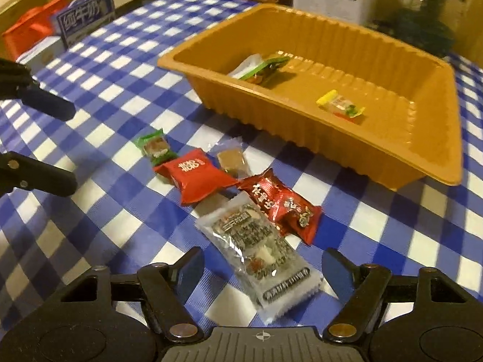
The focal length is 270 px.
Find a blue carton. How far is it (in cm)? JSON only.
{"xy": [85, 16], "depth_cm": 62.6}
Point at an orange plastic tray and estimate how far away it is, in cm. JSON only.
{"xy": [441, 161], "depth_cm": 17.1}
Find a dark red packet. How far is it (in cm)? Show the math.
Position in the image: (282, 207)
Endpoints: (246, 177), (315, 233)
Size in pixels = sqrt((315 - 246)**2 + (233 - 177)**2) = 89 px
Actual size ~ 6.7 cm
Depth = focal length * actual size / size in pixels = 270 * 6.7 / 89 = 20.3 cm
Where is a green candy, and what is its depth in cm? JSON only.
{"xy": [155, 148], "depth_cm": 22.7}
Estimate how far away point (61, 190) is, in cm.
13.1
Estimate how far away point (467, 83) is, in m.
0.361
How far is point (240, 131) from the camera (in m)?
0.255
